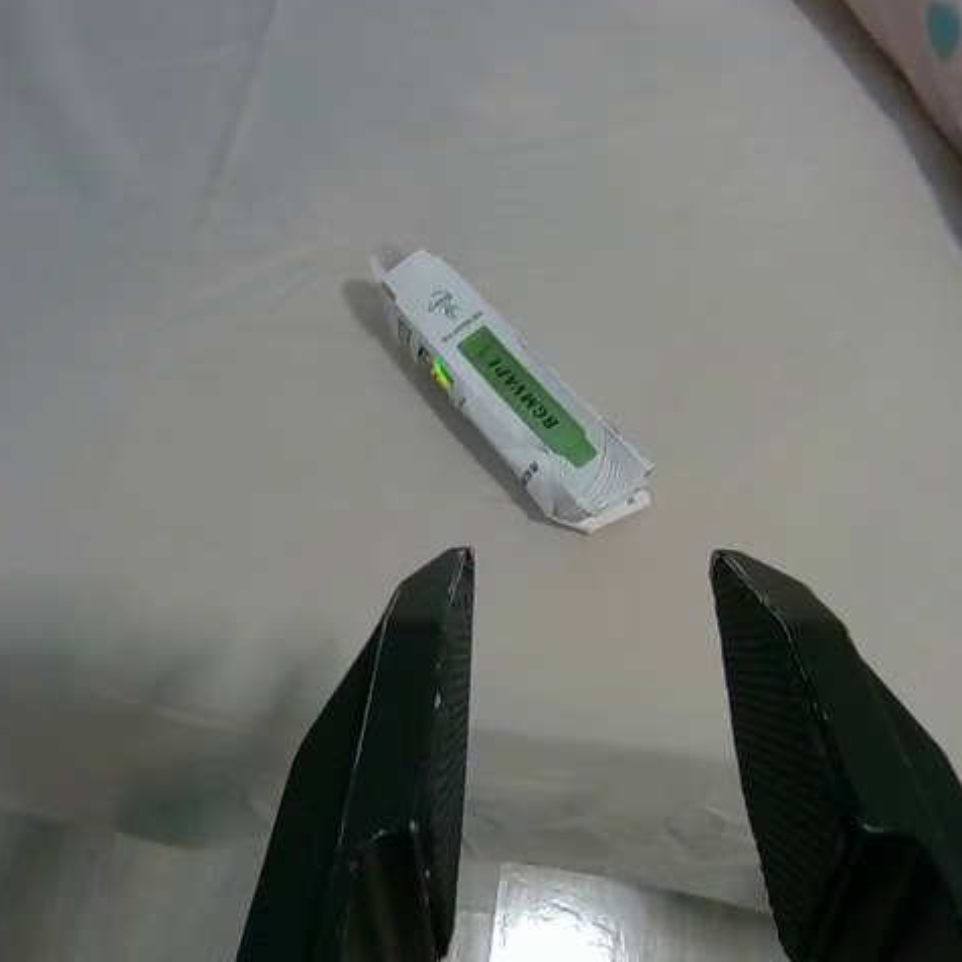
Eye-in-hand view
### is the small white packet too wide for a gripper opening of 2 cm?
Yes

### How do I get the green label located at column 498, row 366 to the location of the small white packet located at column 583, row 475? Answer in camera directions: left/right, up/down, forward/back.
3.4 cm right / 4.5 cm down / 1.8 cm back

